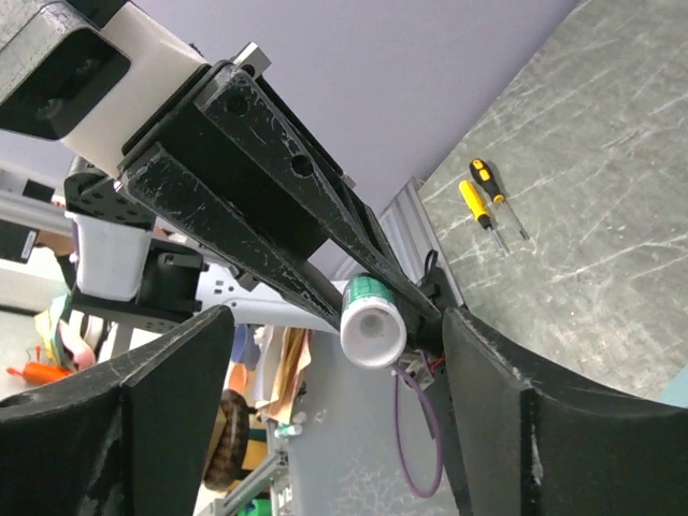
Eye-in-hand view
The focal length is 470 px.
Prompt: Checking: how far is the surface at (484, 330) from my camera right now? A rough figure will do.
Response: ~4 in

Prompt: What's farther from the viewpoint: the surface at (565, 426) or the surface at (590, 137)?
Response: the surface at (590, 137)

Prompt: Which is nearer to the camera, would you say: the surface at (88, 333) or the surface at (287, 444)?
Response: the surface at (287, 444)

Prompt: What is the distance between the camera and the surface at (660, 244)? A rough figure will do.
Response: ~17 in

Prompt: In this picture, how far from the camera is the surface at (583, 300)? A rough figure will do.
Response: ~19 in

